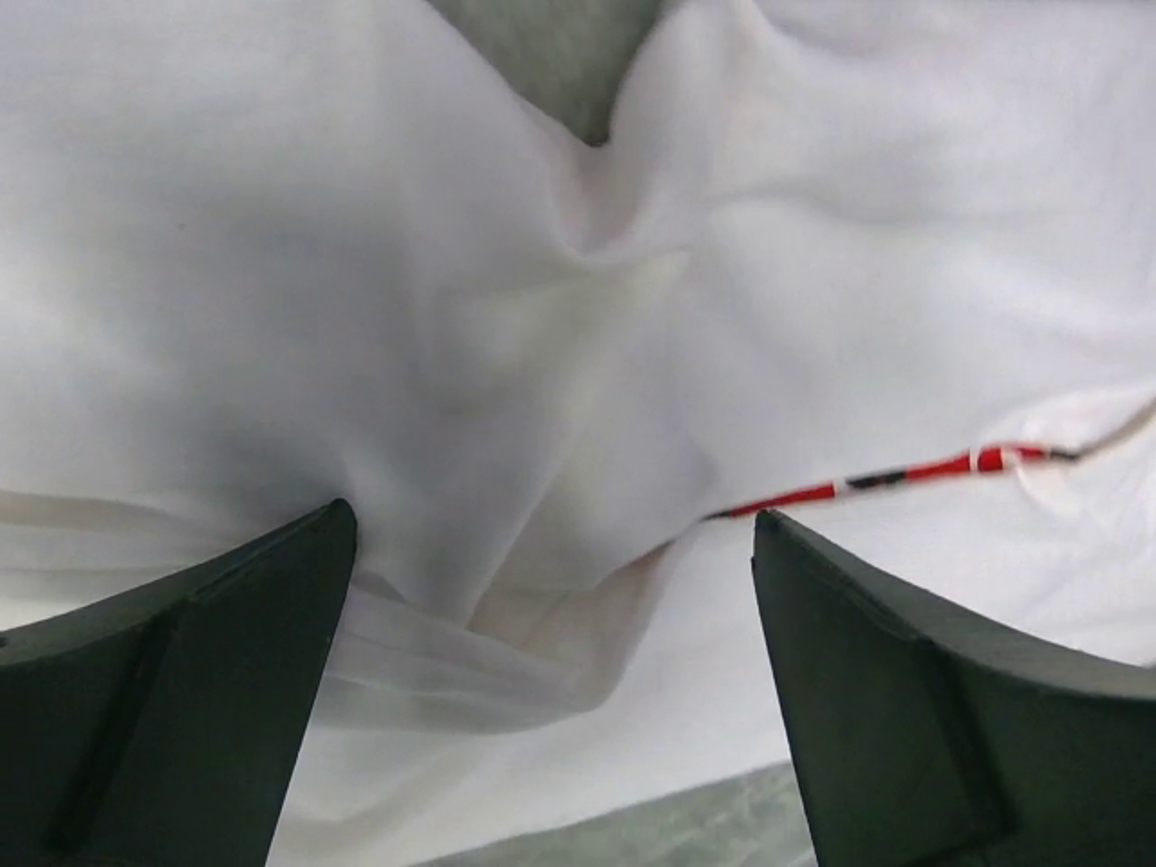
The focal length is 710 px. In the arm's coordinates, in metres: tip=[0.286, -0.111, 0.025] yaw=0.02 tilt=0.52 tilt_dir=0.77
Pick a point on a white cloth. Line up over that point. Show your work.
White cloth: pixel (311, 270)
Where the gripper would land: (530, 493)
Offset right in the picture: about -0.037 m
Offset up in the picture: about 0.055 m
Picture right, in the arm's axes = (cos(yaw), sin(yaw)) = (cos(0.02), sin(0.02)) = (1.000, 0.020)
Picture up, in the arm's axes = (-sin(yaw), cos(yaw)) = (-0.020, 1.000)
Move = offset right * picture right + offset up * picture up = -0.037 * (1.000, 0.020) + 0.055 * (-0.020, 1.000) = (-0.038, 0.054) m
Target = tip + move = (0.286, -0.111) + (-0.038, 0.054) = (0.248, -0.057) m
Length of the move = sqrt((-0.038)^2 + 0.054^2) = 0.066 m
Lined up before moving (within 0.02 m)? 0.066 >= 0.02, so no
